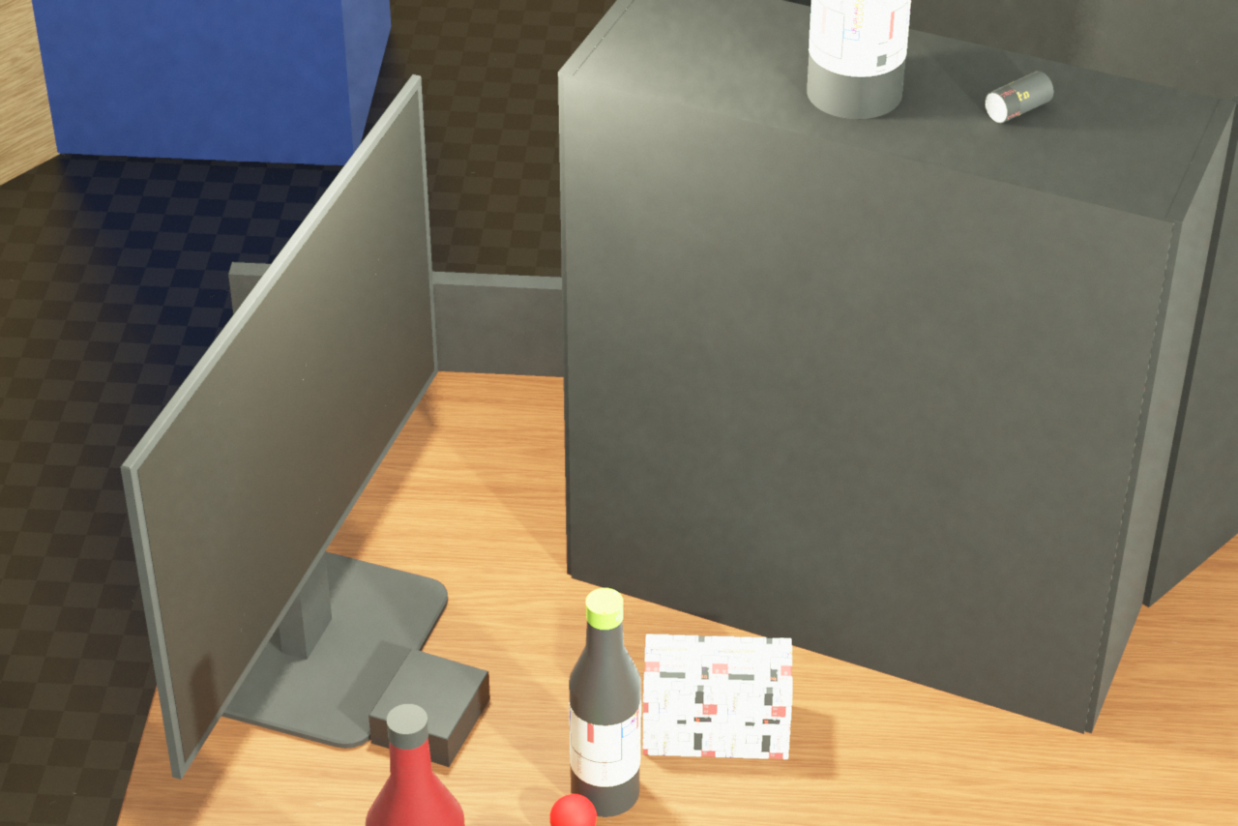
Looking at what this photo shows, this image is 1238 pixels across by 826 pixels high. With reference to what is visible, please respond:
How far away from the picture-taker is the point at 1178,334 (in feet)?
6.879

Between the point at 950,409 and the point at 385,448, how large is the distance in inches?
22.08

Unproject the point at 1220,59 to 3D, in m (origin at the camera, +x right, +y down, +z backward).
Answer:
(0.797, -0.469, -3.419)

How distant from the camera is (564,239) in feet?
7.167

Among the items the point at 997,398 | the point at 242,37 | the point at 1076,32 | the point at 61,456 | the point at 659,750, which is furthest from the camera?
the point at 242,37

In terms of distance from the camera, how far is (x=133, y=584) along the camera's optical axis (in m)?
3.641

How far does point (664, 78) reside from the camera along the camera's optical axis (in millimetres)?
2070

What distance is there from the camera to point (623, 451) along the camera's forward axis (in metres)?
2.306

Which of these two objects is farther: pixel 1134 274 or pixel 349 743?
pixel 349 743

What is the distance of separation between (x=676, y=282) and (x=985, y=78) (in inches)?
12.05

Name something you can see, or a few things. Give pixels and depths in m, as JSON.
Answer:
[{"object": "bottle", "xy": [604, 712], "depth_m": 2.130}, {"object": "box", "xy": [717, 696], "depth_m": 2.218}]

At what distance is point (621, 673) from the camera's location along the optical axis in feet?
6.958

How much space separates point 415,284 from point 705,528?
35.0 centimetres

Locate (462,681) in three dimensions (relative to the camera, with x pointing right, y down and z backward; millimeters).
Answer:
(-139, 238, -2286)

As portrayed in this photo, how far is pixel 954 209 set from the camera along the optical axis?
199.7 cm

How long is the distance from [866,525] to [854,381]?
0.518 feet

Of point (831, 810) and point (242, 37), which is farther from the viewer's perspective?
point (242, 37)

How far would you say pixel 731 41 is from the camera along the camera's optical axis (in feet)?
6.932
